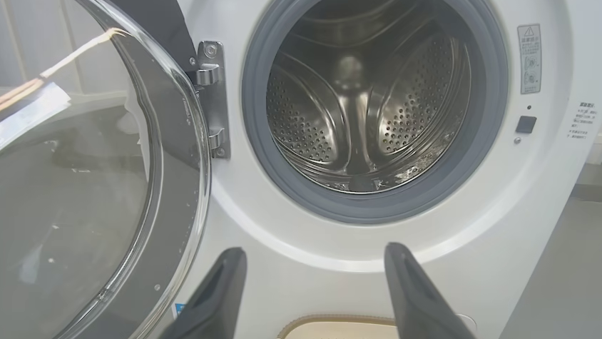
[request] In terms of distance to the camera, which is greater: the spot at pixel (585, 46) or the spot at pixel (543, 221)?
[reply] The spot at pixel (543, 221)
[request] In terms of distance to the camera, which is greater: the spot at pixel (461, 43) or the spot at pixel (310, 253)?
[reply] The spot at pixel (310, 253)
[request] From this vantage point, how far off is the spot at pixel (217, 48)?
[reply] 40.6 cm
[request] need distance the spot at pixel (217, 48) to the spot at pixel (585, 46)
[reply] 41.4 cm
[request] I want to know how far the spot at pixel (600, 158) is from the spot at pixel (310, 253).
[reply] 137.4 cm
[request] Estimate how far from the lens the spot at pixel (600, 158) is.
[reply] 128.1 cm
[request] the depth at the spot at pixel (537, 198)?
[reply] 46.7 cm
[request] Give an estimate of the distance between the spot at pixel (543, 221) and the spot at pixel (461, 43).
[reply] 28.4 cm
